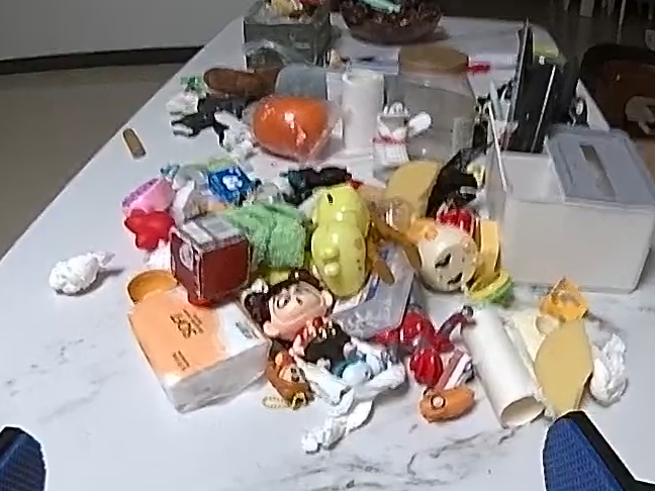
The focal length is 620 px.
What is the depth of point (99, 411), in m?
0.496
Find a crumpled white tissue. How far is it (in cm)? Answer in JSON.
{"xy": [77, 271], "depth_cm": 61.6}
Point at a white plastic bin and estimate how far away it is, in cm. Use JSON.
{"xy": [580, 213], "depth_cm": 53.7}
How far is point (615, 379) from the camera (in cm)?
46.6
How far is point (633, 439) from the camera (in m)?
0.436
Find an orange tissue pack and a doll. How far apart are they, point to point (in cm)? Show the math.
Orange tissue pack: at (192, 350), depth ≈ 49.9 cm
Doll: at (288, 314), depth ≈ 51.8 cm
Difference across the image ≈ 8.3 cm
Depth difference = 51.8 − 49.9 = 1.9 cm
Straight-line distance = √(difference across the image² + depth difference²) = √(8.3² + 1.9²) = 8.5 cm
